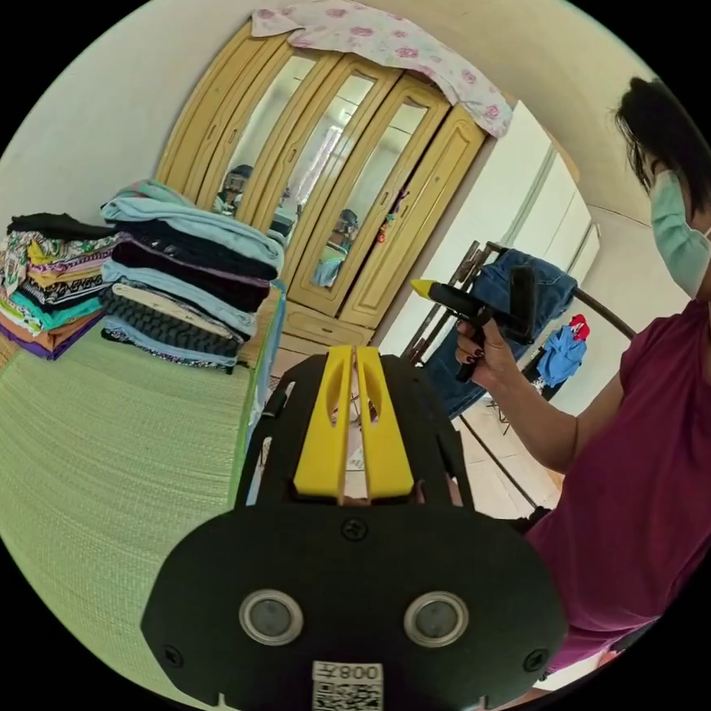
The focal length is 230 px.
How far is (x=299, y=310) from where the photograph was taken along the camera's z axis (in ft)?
5.27

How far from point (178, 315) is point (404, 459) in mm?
616

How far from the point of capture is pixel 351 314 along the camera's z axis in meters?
1.70

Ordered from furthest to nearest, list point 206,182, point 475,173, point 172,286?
point 475,173 > point 206,182 > point 172,286

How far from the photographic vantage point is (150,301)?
42.5 cm

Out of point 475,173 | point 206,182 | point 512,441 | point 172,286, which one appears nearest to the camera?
point 172,286

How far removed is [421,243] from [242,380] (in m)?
1.52

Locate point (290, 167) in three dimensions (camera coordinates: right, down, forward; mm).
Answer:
(-375, -1092, 1053)

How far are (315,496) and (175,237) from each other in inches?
23.06

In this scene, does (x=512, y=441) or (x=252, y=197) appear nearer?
(x=252, y=197)

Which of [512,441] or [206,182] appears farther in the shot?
[512,441]

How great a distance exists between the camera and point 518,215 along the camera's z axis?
1.39 metres

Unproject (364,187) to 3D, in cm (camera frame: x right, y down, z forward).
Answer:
(6.2, -106.2, 124.1)

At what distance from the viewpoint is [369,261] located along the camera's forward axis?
1.48m

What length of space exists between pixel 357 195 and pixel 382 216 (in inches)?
8.29

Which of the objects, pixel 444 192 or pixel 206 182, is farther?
pixel 444 192

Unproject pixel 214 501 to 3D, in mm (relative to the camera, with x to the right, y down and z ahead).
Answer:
(-257, 266, 324)

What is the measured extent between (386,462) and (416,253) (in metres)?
1.76

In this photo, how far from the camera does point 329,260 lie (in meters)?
1.48

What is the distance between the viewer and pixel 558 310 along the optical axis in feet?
2.02

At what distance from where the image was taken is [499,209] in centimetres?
135.0

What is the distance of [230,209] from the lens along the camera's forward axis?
1.13 metres

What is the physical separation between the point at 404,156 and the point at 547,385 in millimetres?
2880
